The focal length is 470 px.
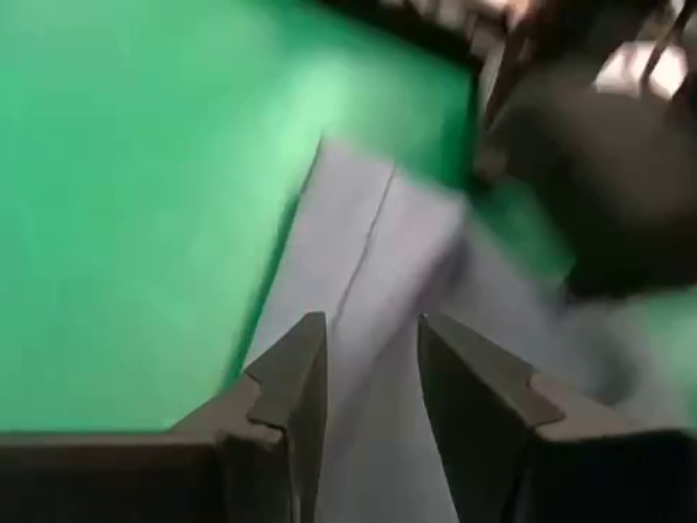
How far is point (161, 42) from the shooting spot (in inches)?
7.84

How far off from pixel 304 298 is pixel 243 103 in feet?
0.313

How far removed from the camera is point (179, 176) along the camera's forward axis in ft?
0.558

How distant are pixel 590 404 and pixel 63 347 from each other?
0.127 metres

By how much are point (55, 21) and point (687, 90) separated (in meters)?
0.228

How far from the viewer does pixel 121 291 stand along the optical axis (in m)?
0.140

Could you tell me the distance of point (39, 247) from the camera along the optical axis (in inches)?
5.35

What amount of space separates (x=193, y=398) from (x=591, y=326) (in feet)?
0.602

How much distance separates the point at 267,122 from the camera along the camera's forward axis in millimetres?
203

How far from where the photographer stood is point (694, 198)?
126 millimetres

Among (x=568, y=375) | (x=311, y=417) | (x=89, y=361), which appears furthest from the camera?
(x=568, y=375)

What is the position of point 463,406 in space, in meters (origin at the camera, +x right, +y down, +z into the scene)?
(0.019, 0.024, 0.080)

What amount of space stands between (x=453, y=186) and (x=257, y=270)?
0.116 m

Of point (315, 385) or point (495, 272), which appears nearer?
point (315, 385)

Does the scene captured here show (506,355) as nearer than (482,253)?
Yes

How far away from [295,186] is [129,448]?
0.164m

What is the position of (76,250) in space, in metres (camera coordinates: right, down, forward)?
(-0.083, -0.003, 0.140)

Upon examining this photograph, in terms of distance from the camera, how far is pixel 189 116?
185mm

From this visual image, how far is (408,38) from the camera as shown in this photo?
0.905ft

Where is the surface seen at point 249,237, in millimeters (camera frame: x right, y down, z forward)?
(-36, -9, 170)

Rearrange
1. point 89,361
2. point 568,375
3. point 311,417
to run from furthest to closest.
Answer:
point 568,375 > point 89,361 > point 311,417

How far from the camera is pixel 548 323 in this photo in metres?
0.214

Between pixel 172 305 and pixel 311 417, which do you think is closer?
pixel 311 417
